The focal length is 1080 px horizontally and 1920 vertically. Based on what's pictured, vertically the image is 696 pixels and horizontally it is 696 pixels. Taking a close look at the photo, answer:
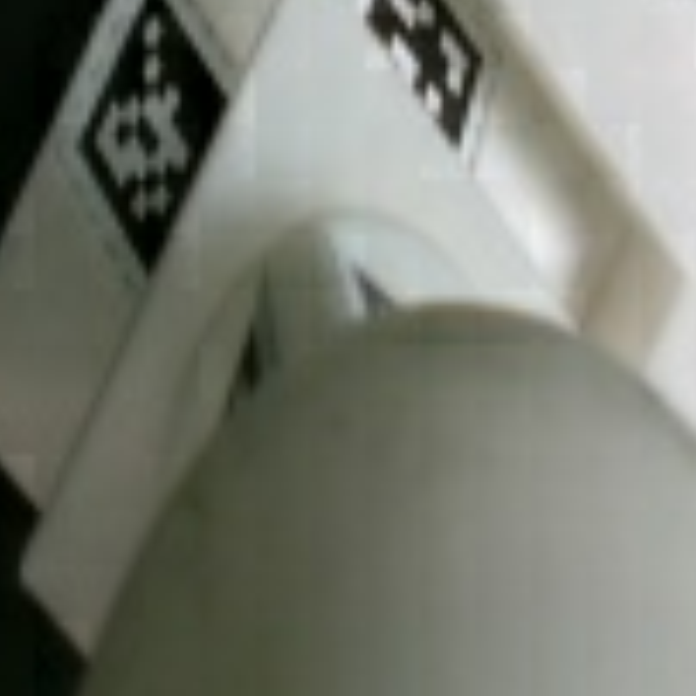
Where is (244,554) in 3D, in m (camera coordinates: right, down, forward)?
(-0.006, 0.007, 0.066)

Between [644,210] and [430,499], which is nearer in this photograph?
[430,499]

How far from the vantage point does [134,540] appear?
137 mm

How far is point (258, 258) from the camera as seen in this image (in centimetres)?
13.1

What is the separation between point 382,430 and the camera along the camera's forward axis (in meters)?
0.067

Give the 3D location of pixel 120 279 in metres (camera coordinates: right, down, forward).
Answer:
(-0.037, -0.006, 0.176)

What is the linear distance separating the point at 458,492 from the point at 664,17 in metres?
0.124

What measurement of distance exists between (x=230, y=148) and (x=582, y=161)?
83mm

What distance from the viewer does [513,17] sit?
0.170 meters

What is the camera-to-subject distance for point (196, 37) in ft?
0.571

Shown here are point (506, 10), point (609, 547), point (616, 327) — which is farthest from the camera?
point (616, 327)

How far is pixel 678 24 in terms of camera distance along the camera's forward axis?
17.4 cm

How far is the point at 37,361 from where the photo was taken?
0.599ft

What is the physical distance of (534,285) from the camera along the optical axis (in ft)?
0.463

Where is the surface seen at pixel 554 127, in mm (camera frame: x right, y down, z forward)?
(36, -22, 192)

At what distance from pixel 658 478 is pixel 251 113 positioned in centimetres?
7.5

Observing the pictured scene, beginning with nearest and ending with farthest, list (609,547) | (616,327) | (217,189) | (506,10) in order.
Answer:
(609,547), (217,189), (506,10), (616,327)

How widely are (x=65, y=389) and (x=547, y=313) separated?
0.274ft

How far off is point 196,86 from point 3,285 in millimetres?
39

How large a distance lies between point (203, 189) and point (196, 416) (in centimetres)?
1.6

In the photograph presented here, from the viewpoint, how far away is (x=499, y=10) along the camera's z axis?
0.567 feet

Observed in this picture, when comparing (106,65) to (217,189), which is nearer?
(217,189)

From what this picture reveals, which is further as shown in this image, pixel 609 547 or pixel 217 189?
pixel 217 189
